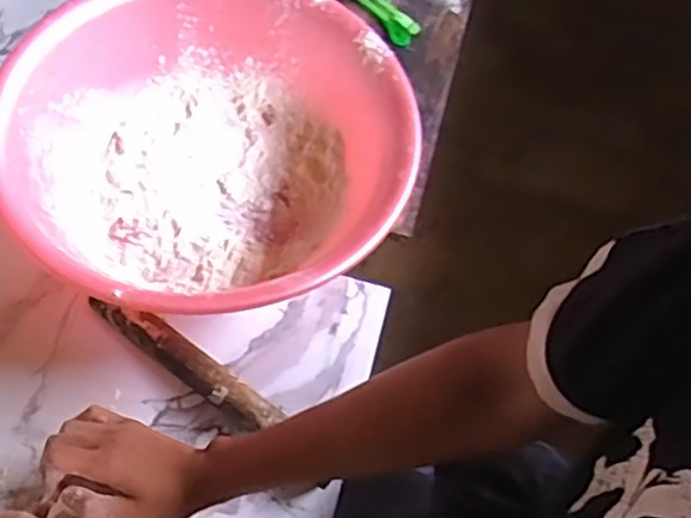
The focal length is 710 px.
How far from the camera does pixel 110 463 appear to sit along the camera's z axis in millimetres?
498

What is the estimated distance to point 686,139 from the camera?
1.923 metres

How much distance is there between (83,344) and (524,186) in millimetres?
1466

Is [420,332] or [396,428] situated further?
[420,332]

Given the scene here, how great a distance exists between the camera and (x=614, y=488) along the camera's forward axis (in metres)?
0.355

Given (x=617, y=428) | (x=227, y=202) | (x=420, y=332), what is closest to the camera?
(x=617, y=428)

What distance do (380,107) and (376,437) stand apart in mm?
401

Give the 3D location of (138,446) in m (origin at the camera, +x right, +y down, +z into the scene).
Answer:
(-0.163, 0.148, 0.524)

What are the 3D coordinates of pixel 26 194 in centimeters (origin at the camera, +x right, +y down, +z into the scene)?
(-31.1, -6.3, 65.4)

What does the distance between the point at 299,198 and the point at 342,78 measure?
135 millimetres

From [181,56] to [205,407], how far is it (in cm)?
41.8

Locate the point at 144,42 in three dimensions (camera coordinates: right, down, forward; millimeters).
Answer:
(-234, -244, 809)

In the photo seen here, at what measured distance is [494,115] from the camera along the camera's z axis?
75.50 inches

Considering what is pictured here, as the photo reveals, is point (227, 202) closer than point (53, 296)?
No

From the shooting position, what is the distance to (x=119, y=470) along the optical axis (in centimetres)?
49.8

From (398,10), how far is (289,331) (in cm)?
43.9

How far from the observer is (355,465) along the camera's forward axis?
1.623 feet

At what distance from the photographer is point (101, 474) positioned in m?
0.492

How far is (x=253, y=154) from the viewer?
2.685ft

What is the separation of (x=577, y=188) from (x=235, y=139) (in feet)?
4.256

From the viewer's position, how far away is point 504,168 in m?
1.917

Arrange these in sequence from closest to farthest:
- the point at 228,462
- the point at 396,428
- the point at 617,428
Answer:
the point at 617,428 → the point at 396,428 → the point at 228,462

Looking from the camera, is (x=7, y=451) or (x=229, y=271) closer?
(x=7, y=451)
